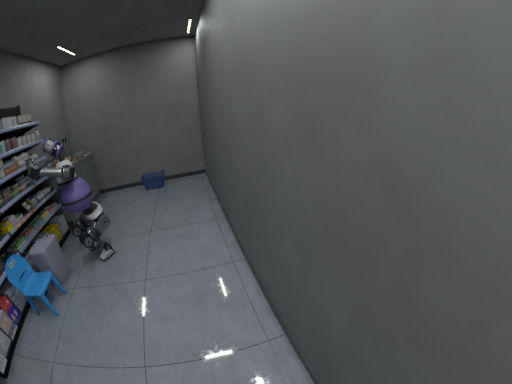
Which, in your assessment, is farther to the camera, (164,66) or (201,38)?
(164,66)

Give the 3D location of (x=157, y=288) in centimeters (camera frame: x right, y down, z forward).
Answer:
(-79.8, 78.2, 142.9)

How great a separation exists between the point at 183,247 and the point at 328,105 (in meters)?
1.886

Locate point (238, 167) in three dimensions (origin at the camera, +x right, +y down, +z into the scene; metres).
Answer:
(-0.120, -0.168, 1.413)

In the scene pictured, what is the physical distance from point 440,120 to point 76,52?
428.1cm

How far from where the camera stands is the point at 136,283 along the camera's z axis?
1454mm

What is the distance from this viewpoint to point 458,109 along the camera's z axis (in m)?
0.175

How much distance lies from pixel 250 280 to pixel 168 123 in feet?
10.170

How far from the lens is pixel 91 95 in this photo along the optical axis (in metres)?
2.630

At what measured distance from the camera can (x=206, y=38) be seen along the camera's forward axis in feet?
5.962

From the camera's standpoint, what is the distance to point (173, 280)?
1523 mm

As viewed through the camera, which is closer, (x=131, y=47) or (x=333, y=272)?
(x=333, y=272)

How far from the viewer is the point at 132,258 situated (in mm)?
1744

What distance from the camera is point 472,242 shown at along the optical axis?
0.590ft

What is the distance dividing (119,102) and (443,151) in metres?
4.115

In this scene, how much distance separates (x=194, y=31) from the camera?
2712 mm

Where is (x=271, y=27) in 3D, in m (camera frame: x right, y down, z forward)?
(0.057, -0.600, 0.592)

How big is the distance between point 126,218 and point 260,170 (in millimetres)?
2366

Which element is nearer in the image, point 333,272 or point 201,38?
point 333,272

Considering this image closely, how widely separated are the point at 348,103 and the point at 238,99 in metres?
0.869

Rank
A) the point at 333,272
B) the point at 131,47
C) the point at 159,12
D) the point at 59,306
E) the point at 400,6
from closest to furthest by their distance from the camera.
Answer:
the point at 400,6
the point at 333,272
the point at 59,306
the point at 159,12
the point at 131,47

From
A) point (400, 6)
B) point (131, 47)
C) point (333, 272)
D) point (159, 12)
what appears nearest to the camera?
point (400, 6)

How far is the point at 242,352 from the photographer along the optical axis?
0.974 m
